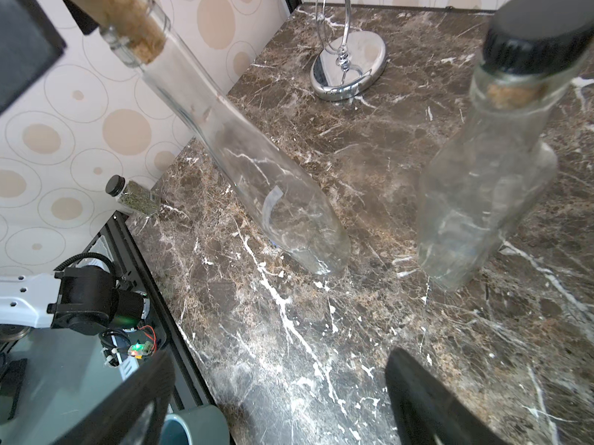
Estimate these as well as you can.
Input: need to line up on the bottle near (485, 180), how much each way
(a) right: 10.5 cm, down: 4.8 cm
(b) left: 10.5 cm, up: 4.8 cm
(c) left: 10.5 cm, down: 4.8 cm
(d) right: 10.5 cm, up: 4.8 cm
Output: d
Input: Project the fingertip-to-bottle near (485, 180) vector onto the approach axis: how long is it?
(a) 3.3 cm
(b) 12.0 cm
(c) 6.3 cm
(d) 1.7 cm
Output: c
